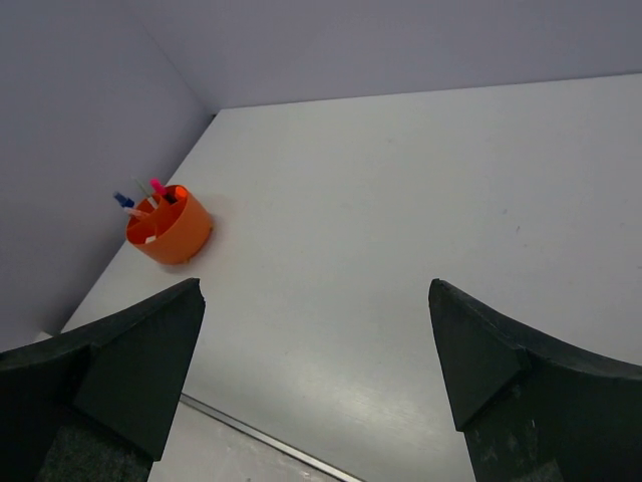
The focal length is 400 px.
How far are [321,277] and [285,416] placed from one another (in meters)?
0.212

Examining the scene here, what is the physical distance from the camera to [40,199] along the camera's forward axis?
2.673 ft

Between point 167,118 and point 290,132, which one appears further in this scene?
point 167,118

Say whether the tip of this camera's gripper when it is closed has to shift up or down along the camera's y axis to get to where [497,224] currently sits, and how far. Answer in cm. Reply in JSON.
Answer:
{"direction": "up", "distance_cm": 3.9}

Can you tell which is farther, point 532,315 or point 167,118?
point 167,118

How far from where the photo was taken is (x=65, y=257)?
34.10 inches

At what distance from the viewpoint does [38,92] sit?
793 mm

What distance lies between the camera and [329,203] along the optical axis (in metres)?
0.729

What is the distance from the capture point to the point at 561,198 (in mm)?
552

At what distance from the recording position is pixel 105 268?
37.08 inches

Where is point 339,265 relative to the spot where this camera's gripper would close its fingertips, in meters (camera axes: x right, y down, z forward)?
(0.022, 0.025, 0.489)

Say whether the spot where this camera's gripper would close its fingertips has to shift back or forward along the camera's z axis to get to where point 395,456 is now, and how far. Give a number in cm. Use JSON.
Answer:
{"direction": "forward", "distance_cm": 30.1}

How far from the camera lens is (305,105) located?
952 mm

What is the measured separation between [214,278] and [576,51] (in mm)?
730

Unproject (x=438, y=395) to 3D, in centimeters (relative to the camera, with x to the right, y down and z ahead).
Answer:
(13.1, 18.8, 46.9)

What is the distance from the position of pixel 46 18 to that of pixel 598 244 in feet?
3.499

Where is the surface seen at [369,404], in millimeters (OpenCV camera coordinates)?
(50, 209, 495)

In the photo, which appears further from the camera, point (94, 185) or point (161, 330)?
point (94, 185)

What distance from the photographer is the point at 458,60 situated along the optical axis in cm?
72.6

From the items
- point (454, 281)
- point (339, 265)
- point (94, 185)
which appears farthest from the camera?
point (94, 185)

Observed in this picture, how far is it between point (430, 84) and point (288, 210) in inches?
15.11

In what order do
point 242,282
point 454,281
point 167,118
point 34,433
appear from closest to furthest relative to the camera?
point 34,433 → point 454,281 → point 242,282 → point 167,118

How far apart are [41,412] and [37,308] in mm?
962

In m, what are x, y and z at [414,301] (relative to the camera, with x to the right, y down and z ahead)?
(0.119, 0.089, 0.550)

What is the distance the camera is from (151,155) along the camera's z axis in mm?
1019

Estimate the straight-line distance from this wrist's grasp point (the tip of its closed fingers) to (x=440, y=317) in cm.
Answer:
4.7

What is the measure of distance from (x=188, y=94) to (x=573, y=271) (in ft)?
3.380
